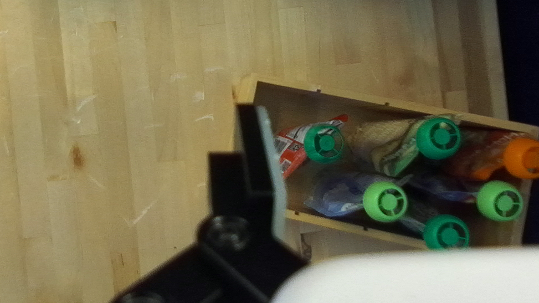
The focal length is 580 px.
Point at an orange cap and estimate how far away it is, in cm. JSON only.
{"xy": [527, 155], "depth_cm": 45.0}
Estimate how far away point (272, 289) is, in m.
0.098
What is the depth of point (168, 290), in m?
0.108
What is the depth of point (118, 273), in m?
0.591
